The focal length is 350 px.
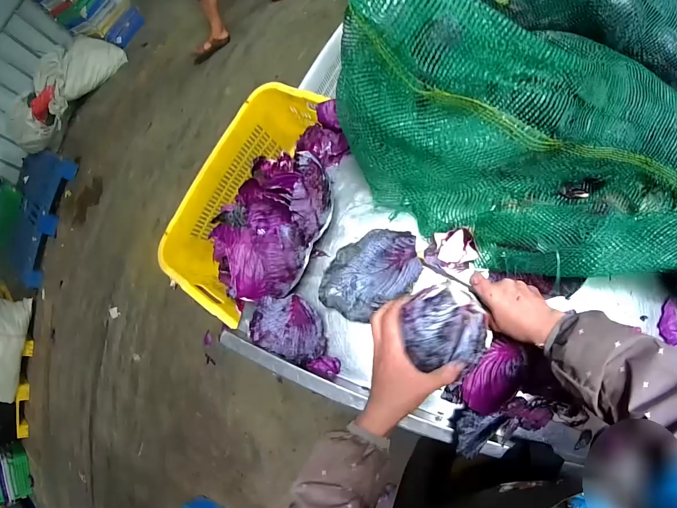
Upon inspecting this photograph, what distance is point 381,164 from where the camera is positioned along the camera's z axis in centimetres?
42.3

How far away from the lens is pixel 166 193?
5.543 ft

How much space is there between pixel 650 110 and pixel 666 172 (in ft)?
0.30

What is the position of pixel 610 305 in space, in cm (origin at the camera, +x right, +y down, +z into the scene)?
(38.0, 6.8, 38.3)

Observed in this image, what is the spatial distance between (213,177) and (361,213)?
23.21 inches

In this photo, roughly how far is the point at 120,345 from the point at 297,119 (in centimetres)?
145.5

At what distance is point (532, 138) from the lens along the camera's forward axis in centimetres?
31.9

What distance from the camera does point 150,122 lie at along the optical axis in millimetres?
1851

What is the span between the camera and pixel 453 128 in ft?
1.19

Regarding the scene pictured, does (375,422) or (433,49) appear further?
(375,422)

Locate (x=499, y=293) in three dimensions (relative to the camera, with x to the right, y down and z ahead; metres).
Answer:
(0.188, 0.045, 0.380)

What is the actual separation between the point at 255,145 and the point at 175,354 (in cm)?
103.3

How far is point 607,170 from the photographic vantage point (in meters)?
0.36

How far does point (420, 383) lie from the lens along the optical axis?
337 mm

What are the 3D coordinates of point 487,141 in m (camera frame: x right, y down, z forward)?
(0.164, -0.130, 0.359)

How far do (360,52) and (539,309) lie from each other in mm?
342

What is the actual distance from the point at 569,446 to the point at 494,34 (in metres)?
0.53

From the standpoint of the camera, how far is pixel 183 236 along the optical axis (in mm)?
946

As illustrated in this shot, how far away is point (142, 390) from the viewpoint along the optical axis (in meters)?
1.48
